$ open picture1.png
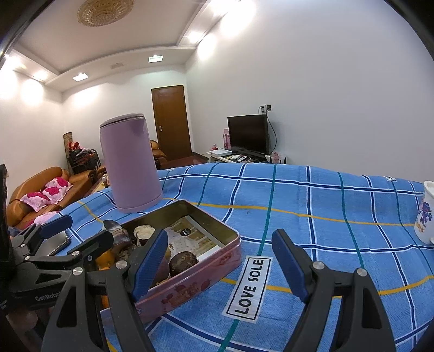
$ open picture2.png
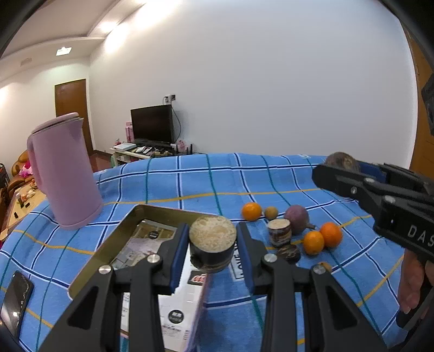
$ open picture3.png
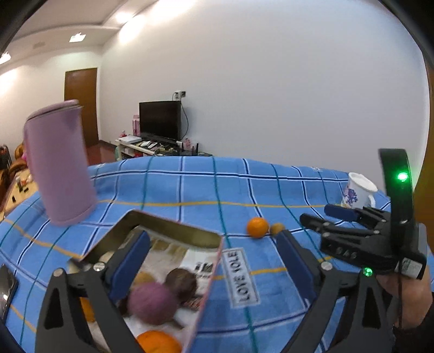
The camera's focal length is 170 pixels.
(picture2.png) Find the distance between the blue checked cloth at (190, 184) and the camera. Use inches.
about 15.0 inches
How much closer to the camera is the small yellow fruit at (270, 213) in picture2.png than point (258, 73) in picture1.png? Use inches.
50.6 inches
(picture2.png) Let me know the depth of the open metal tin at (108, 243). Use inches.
about 7.6 inches
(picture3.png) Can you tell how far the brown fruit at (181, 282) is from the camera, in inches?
about 6.1 inches
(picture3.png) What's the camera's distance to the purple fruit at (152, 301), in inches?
about 4.5 inches
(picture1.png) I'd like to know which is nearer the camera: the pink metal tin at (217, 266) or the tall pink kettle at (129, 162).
the pink metal tin
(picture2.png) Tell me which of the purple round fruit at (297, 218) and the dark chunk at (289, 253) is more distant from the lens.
the purple round fruit
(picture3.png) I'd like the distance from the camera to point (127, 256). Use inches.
about 3.2 inches
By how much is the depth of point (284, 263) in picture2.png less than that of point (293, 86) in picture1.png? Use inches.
47.0 inches
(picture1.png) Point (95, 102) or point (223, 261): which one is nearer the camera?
point (223, 261)
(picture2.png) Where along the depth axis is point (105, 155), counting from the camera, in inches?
about 122.8 inches
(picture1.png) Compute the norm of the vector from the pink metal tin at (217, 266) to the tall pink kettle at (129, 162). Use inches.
about 11.6 inches
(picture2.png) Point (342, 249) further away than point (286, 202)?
no
